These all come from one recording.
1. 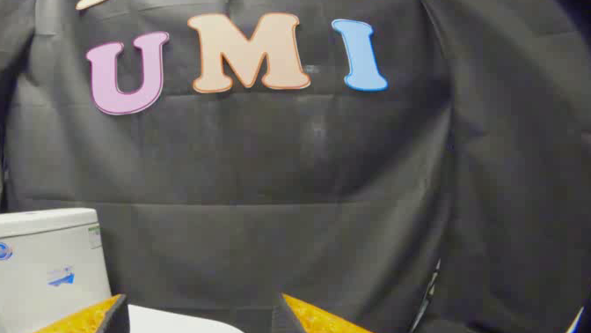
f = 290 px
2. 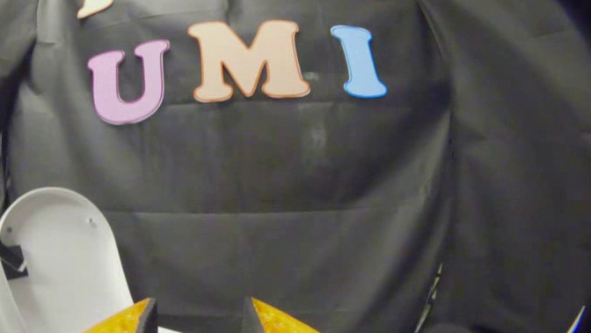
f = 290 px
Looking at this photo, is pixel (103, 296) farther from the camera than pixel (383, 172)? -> No.
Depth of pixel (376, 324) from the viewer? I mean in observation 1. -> 854 millimetres.
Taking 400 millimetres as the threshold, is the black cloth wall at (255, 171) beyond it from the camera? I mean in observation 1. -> Yes.
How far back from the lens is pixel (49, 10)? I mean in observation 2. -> 672 millimetres.
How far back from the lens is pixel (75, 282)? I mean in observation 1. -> 435 millimetres.
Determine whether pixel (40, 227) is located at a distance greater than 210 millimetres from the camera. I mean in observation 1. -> Yes.
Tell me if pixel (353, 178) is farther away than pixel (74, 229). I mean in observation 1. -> Yes.
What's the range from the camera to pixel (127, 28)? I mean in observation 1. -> 728 millimetres.
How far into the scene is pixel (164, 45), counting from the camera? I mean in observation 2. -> 753 millimetres.
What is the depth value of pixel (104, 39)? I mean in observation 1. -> 724 millimetres.
